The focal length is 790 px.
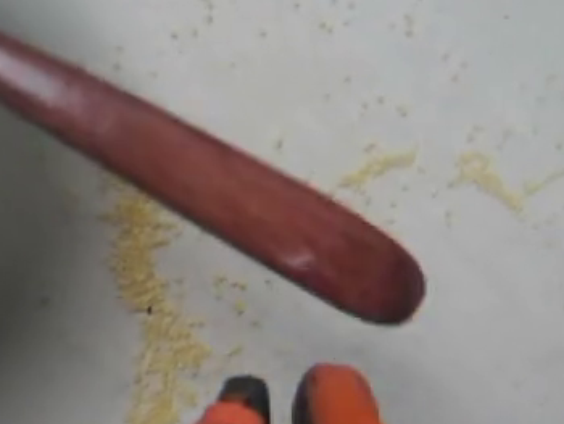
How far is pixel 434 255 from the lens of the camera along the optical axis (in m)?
0.20

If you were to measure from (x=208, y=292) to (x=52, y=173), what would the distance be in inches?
1.72

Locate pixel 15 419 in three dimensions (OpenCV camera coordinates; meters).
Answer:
(-0.057, 0.044, 0.169)

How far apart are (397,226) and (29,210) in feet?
0.29

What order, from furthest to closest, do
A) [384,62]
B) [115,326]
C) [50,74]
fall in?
[384,62]
[115,326]
[50,74]

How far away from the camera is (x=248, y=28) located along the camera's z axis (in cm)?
18.9

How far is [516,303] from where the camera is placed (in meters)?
0.21

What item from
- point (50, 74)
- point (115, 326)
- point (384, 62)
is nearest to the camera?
point (50, 74)

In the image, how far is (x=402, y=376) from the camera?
7.70 inches

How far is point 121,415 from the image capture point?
0.17 m

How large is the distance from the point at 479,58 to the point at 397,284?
10.3 centimetres

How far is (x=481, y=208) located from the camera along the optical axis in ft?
0.67

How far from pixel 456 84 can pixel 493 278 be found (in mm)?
51

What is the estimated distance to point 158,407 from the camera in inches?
7.00

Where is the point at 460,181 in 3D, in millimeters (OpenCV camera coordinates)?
(45, -8, 203)

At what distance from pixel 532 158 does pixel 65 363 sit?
127mm

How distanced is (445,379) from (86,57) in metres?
0.12

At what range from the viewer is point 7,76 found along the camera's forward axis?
0.11m

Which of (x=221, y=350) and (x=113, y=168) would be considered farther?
(x=221, y=350)

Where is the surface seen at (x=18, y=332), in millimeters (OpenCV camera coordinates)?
(-56, 26, 170)

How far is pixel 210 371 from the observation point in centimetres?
18.2

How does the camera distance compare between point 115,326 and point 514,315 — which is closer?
point 115,326
